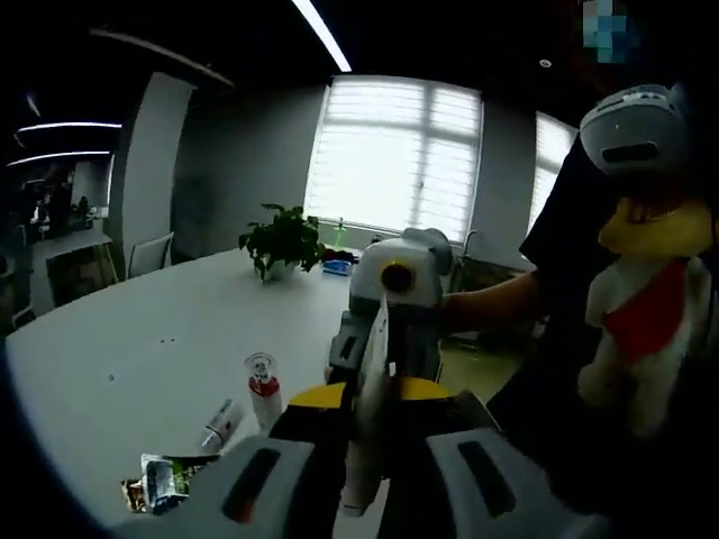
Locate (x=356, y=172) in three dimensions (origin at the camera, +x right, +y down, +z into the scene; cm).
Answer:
(-7.8, -102.3, 236.9)

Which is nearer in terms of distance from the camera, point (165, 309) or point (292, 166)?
point (165, 309)

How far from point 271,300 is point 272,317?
13.1 centimetres

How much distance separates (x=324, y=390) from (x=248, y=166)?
308.3cm

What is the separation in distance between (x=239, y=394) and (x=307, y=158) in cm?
251.9

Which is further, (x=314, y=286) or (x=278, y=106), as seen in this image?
(x=278, y=106)

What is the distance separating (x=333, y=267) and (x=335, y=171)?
154.3 cm

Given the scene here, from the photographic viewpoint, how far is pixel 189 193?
270.3 centimetres

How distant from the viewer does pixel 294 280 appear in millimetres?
1082

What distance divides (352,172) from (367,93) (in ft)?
3.22

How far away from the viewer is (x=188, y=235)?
2.86 meters

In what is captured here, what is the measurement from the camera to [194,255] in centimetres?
291.4

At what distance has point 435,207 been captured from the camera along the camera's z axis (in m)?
2.31

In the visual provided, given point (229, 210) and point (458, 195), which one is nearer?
point (458, 195)

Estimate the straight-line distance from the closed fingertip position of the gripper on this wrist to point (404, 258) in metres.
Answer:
0.09

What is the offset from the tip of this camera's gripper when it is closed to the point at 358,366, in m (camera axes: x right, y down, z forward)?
(-0.001, 0.019, 0.035)

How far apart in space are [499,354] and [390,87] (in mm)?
3092

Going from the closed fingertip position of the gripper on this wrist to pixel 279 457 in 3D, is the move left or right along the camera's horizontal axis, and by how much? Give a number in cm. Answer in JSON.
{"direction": "left", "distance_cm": 2.1}

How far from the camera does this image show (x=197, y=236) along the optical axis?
2831 mm

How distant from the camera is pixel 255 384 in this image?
276mm

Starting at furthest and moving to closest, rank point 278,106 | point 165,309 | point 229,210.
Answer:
point 229,210 > point 278,106 > point 165,309

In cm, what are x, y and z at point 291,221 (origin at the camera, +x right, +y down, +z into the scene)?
(-31.4, -20.5, 98.2)

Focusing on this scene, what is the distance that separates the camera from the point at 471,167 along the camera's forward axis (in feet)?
6.98

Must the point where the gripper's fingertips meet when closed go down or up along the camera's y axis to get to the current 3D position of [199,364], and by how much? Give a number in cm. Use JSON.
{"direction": "down", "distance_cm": 17.4}

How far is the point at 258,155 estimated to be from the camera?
245.1cm

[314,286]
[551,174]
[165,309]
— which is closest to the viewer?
[165,309]

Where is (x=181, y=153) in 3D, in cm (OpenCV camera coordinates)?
(-291.5, -184.7, 259.8)
